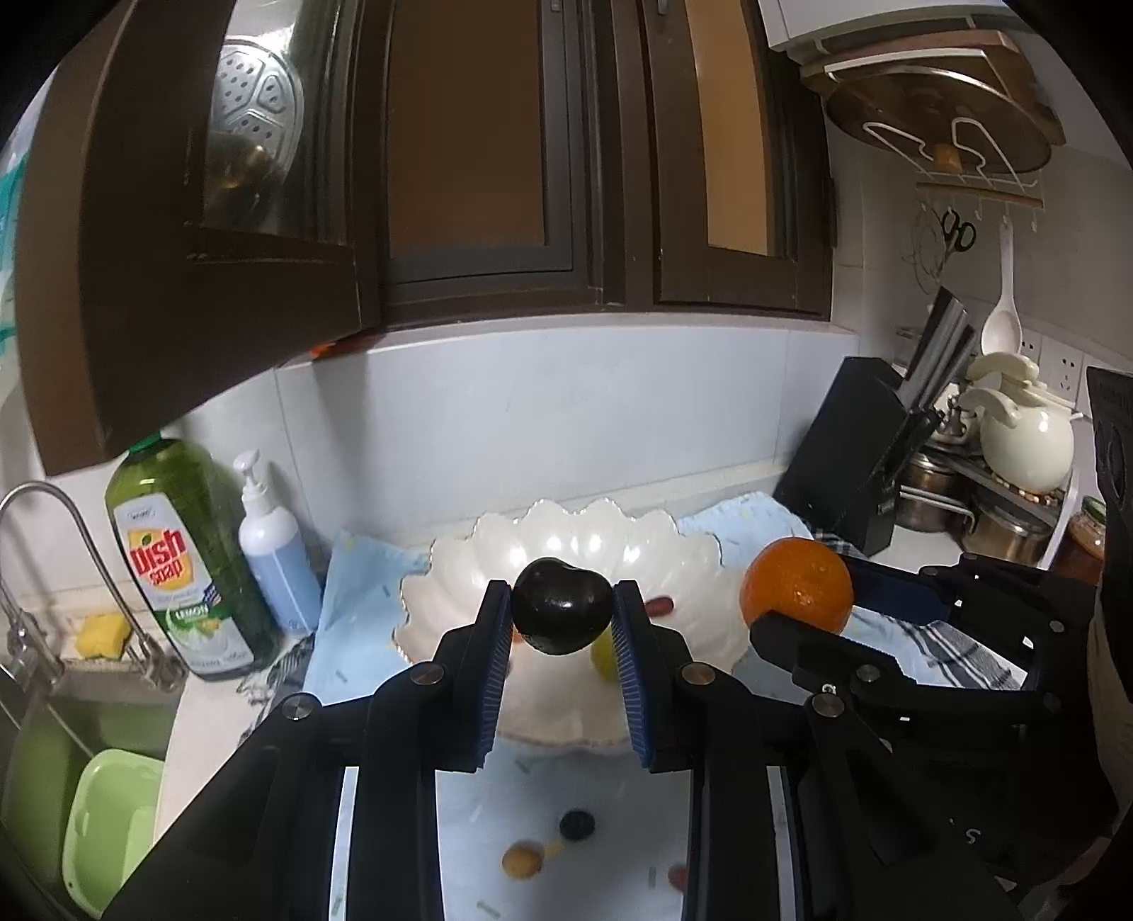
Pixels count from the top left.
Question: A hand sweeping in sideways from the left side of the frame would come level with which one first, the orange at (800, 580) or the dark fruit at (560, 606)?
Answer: The dark fruit

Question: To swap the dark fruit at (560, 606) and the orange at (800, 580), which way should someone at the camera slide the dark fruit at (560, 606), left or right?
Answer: Right

